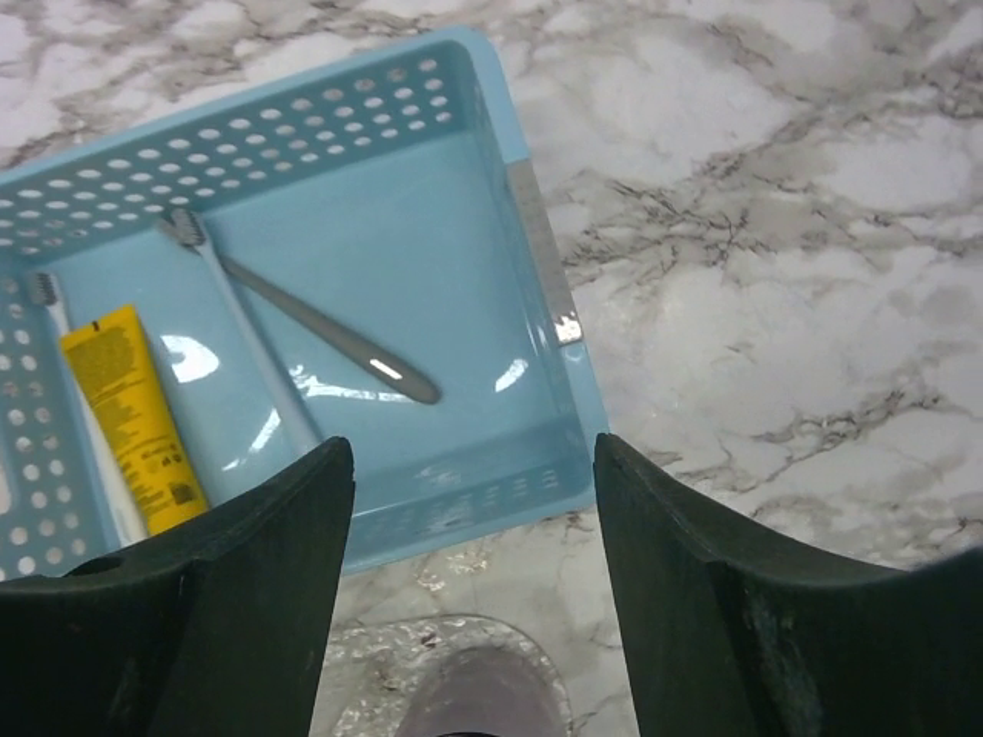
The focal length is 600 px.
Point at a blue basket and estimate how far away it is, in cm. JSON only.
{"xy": [370, 180], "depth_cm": 33.4}
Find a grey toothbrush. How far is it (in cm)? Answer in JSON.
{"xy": [182, 226], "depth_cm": 32.1}
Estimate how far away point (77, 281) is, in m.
0.343
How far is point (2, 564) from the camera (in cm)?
27.7
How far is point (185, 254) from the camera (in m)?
0.339
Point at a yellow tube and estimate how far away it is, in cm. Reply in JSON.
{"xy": [108, 352], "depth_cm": 33.1}
